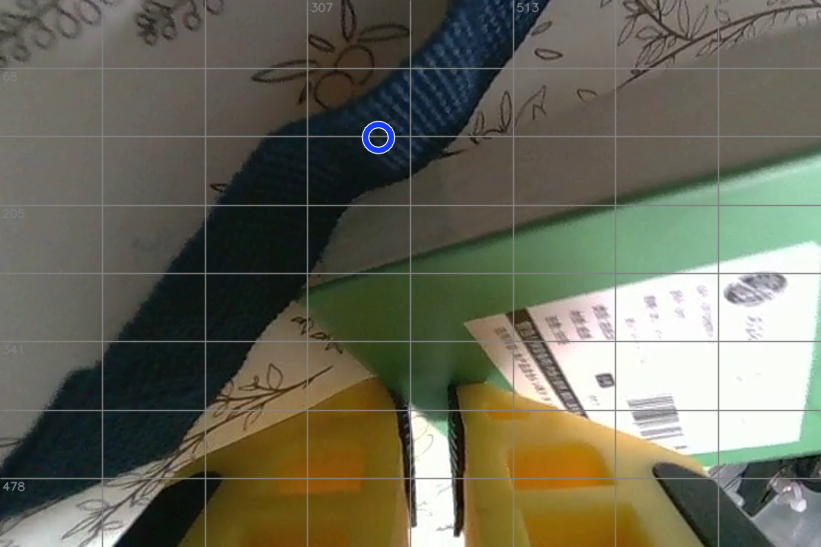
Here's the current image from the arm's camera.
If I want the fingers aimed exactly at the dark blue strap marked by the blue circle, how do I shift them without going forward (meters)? 0.008 m to the left / 0.048 m up.
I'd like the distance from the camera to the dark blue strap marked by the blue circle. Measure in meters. 0.071 m.
